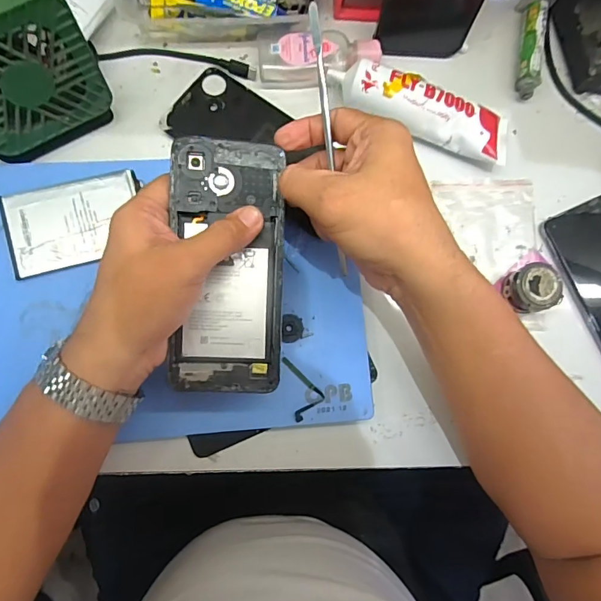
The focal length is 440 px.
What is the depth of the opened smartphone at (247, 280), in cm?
30.3
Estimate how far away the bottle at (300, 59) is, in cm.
37.5
